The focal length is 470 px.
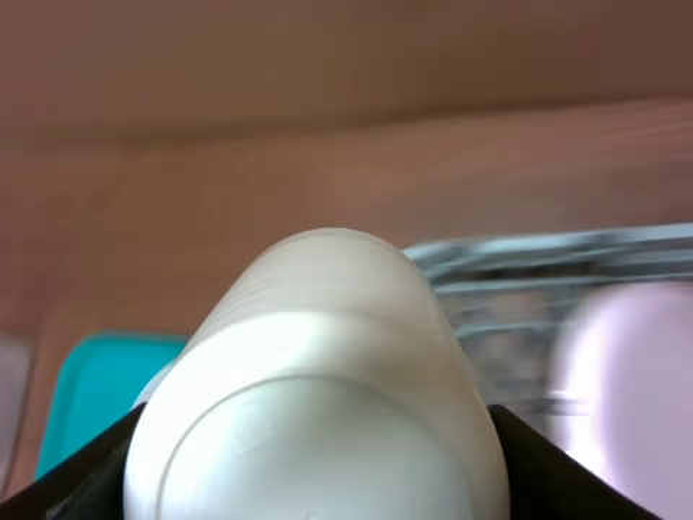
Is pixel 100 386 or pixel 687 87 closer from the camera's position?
pixel 687 87

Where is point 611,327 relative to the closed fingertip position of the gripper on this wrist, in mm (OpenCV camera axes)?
(172, 8, 209)

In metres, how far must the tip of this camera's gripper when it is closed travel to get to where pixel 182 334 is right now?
0.428

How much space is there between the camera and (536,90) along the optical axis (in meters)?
0.446

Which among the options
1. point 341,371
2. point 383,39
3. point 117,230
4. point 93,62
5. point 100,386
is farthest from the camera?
point 117,230

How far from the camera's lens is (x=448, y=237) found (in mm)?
452

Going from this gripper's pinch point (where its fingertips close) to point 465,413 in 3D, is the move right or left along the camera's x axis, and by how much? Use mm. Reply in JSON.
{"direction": "right", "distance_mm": 24}

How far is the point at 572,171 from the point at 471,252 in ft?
0.575

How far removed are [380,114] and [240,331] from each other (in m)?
0.457

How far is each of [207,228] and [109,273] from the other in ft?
0.433

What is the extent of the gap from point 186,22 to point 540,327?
39.3 cm

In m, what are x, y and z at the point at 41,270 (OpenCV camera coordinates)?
(-0.379, 0.013, 0.556)

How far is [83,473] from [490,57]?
0.436 meters

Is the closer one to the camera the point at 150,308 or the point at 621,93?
the point at 621,93

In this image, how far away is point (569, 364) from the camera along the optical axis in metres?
0.338

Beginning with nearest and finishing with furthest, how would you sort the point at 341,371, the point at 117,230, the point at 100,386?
the point at 341,371, the point at 100,386, the point at 117,230

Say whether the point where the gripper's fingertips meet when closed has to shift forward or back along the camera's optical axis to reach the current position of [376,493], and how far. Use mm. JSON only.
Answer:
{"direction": "back", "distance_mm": 29}

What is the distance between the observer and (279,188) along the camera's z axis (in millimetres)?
512

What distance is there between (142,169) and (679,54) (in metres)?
0.556

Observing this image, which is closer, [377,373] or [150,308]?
[377,373]

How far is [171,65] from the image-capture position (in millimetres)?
439

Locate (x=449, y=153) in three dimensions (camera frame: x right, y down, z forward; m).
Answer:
(0.103, -0.107, 0.477)

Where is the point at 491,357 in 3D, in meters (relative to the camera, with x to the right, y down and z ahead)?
(0.122, 0.082, 0.402)

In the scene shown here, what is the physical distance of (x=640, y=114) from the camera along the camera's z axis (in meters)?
0.444

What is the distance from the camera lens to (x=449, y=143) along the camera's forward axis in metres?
0.481

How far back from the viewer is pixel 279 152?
52.5 centimetres

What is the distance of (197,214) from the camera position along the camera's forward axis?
52.7cm
